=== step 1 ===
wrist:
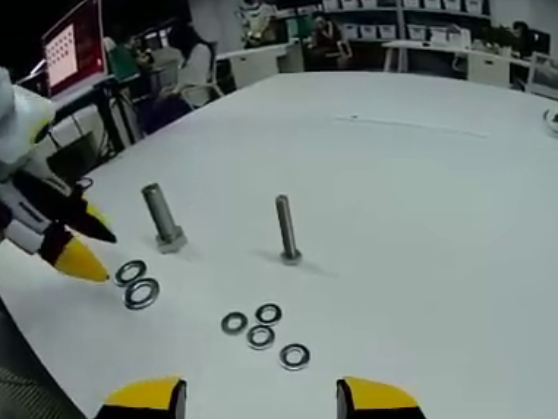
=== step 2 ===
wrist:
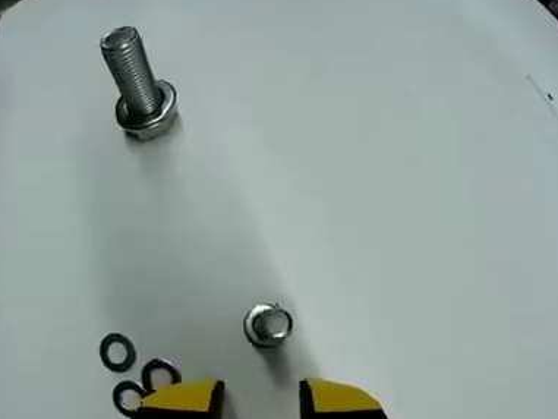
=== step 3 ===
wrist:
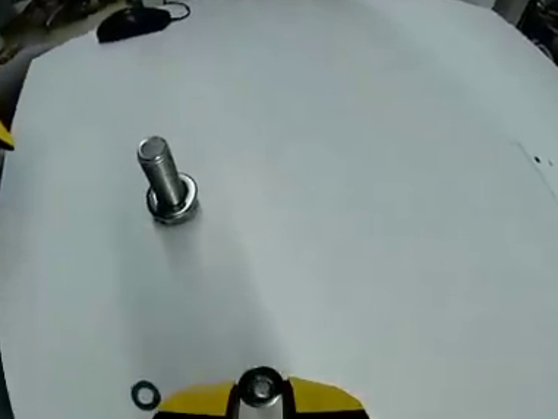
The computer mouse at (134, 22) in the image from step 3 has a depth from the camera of 0.35 metres.
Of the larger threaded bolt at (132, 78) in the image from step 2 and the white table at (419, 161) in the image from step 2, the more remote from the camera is the white table.
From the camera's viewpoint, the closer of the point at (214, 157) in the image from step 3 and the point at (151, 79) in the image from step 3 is the point at (214, 157) in the image from step 3.
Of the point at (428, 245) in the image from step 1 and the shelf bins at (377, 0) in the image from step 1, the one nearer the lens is the point at (428, 245) in the image from step 1.
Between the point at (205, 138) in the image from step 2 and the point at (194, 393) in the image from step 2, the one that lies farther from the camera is the point at (205, 138) in the image from step 2.
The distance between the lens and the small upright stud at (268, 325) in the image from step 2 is 0.13 metres.
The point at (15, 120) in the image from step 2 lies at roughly 0.17 metres from the camera.
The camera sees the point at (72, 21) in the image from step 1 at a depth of 0.60 metres.
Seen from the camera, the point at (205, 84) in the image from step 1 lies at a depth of 2.36 metres.
